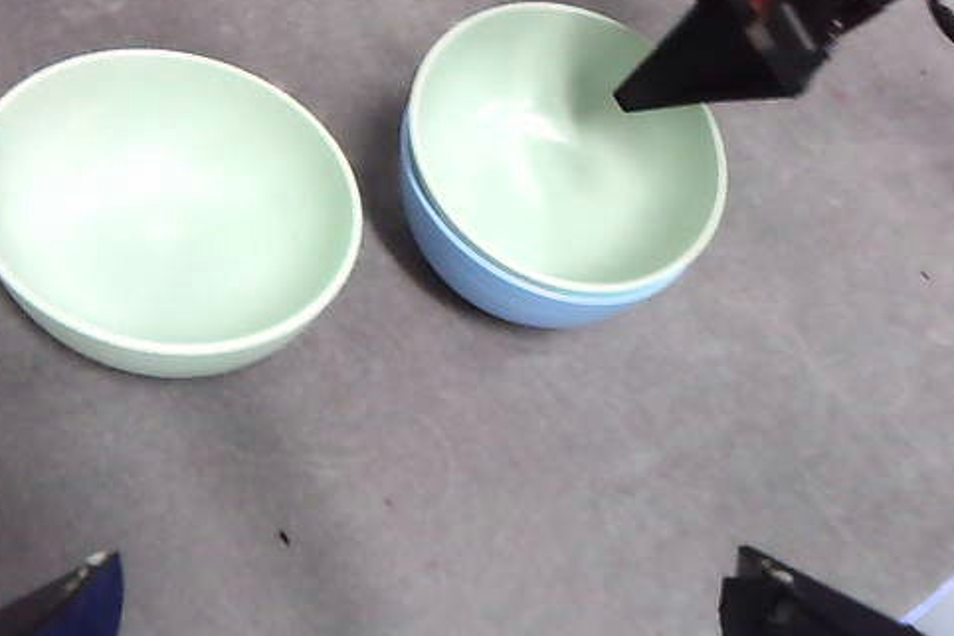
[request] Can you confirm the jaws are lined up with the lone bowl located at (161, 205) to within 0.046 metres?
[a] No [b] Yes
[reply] [a] No
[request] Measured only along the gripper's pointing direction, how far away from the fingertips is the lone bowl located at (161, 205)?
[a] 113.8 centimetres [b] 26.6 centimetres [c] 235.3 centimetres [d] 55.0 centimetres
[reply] [b] 26.6 centimetres
